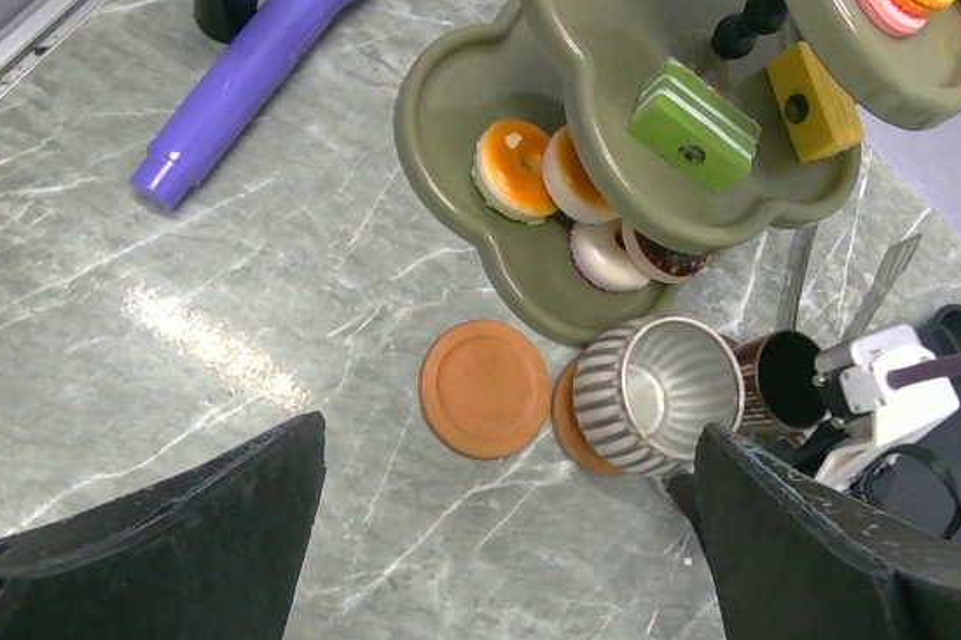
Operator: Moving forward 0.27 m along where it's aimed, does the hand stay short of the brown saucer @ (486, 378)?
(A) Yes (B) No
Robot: (B) No
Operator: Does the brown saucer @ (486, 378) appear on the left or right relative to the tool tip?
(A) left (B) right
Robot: (A) left
